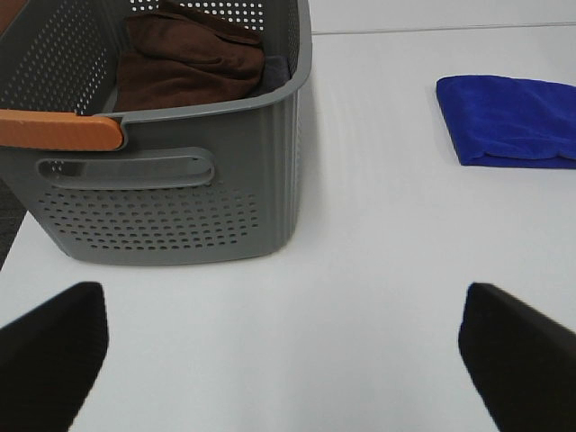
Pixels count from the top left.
Of the pair the brown towel near (190, 58) and the surface at (421, 412), the one farther out is the brown towel near (190, 58).
The depth at the surface at (378, 247) is 40 cm.
The surface at (298, 288) sits 38 cm from the camera.
Relative to the camera, the surface at (311, 287) sits at a depth of 38 cm.
From the camera's viewpoint, the closer of the surface at (395, 161) and the surface at (91, 130) is the surface at (91, 130).
The z-distance from the camera to the surface at (328, 281) is 38 cm.
The straight-line distance between the brown towel near (190, 58) and the surface at (91, 130) is 27 cm.
